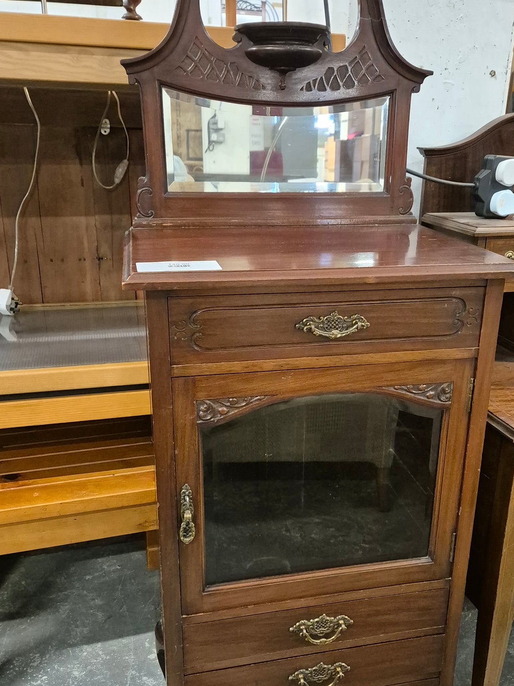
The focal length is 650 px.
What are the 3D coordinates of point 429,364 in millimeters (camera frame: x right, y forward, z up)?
(240, 885, -30)

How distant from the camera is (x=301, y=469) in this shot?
37.3 inches

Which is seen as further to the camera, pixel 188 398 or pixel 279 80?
pixel 279 80

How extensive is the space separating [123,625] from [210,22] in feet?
10.4

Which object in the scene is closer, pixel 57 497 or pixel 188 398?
pixel 188 398

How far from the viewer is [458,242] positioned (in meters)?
1.04

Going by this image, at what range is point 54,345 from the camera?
4.63ft

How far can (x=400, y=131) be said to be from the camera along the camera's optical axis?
1154mm

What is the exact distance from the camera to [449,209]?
1361 millimetres

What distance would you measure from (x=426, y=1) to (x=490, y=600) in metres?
1.16

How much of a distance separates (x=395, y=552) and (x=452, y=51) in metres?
1.02

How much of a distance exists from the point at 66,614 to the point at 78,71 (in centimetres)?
123

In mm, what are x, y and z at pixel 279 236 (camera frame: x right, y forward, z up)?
(36, 1050, 169)

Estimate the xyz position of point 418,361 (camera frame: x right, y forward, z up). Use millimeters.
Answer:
(223, 880, -26)

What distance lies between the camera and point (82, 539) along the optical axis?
1.36 meters

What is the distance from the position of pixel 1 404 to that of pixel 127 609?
2.23ft

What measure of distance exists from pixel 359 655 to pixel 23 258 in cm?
120

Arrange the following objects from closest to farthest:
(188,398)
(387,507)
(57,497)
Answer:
(188,398) → (387,507) → (57,497)

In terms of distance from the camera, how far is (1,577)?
176 centimetres

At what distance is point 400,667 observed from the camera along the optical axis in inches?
40.8

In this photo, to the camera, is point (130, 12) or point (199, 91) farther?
point (130, 12)

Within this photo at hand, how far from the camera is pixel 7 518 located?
4.15 feet

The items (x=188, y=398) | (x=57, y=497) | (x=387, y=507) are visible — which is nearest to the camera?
(x=188, y=398)
